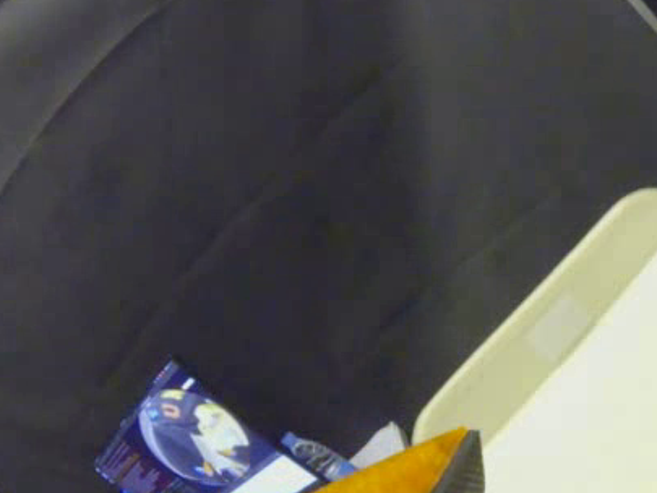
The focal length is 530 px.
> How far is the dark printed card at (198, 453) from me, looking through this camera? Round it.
Around 83 cm
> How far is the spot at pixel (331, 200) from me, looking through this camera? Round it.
Around 85 cm
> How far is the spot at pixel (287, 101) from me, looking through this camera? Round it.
Around 84 cm
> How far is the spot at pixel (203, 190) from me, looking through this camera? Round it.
Around 89 cm
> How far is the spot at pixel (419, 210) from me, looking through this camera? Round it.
Around 82 cm
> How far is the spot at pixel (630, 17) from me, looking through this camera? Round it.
Around 68 cm
